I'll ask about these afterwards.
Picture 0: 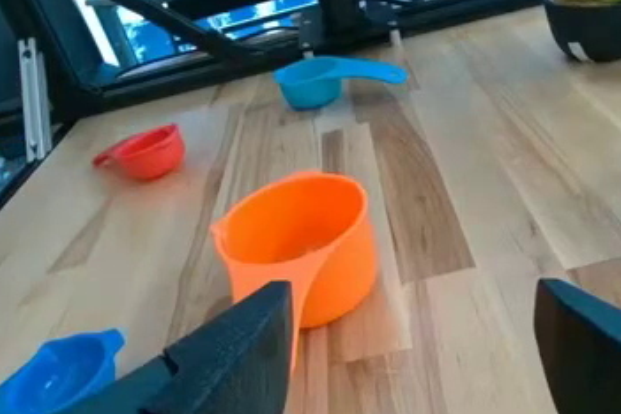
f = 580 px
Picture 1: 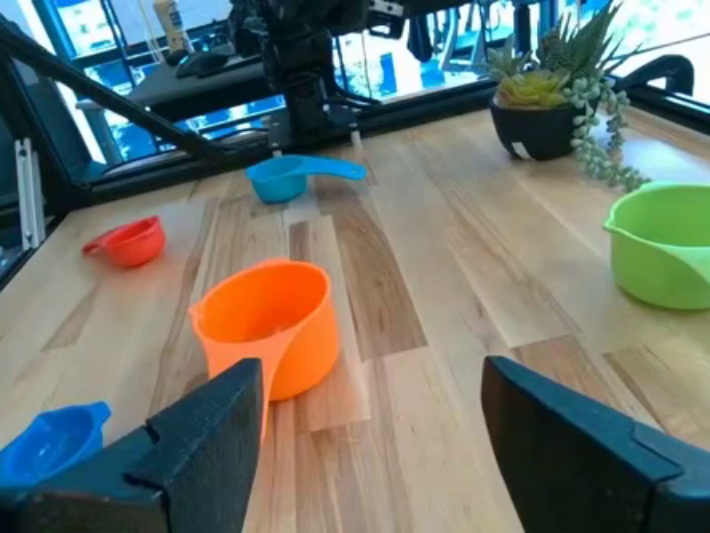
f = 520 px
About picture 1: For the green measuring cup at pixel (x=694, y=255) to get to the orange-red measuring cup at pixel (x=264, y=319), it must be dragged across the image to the left.
